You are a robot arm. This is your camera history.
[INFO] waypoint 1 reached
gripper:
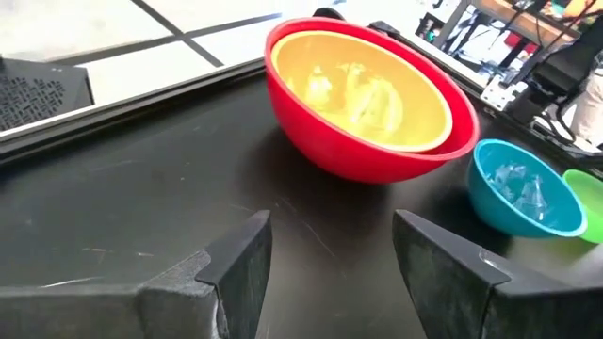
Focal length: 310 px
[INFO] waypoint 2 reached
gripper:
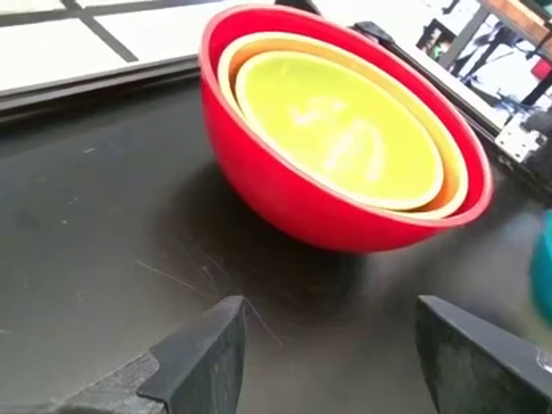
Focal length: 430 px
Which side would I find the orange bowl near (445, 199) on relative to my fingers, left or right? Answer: right
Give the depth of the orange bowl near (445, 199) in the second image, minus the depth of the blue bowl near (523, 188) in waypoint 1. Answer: -7.8 cm
